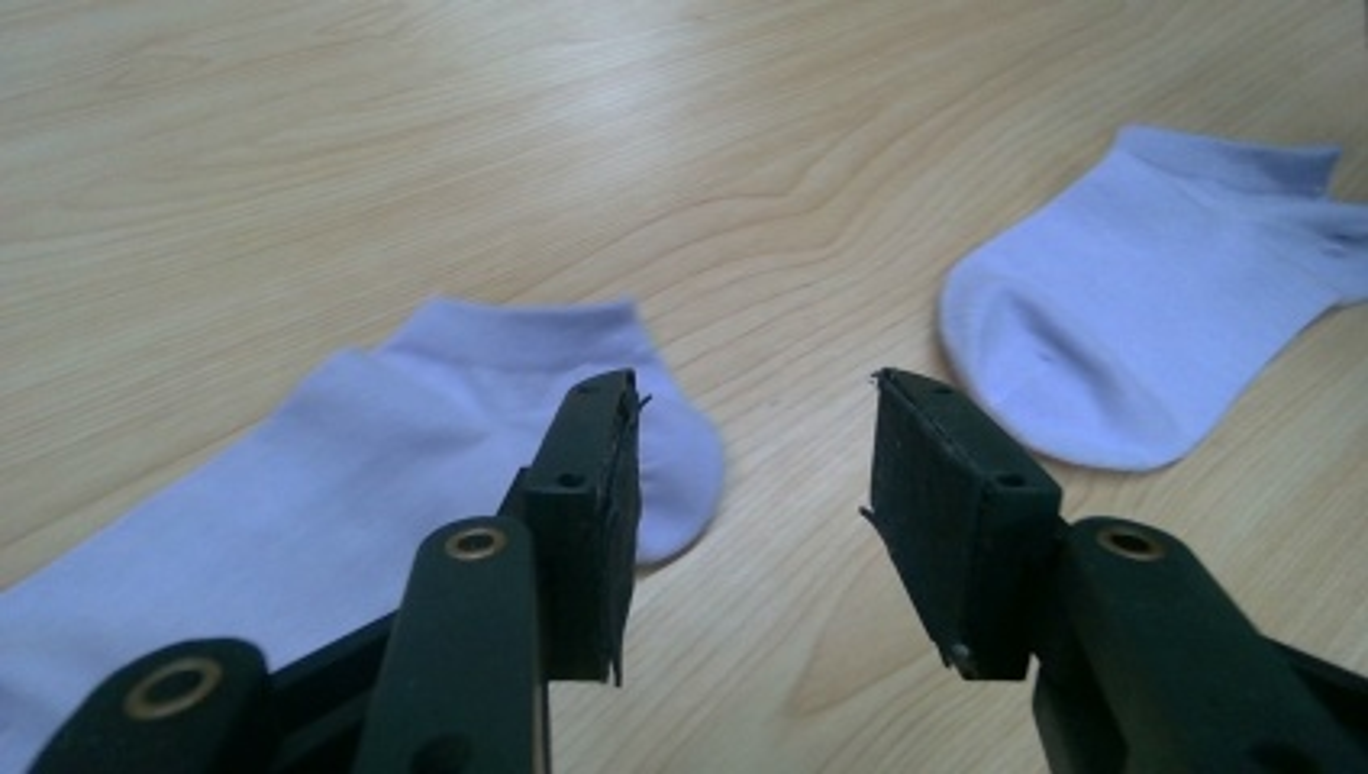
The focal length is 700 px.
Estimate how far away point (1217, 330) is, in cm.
21.5
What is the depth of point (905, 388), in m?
0.096
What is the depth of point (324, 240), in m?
0.208
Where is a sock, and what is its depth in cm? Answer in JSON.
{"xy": [1124, 311], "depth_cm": 21.5}
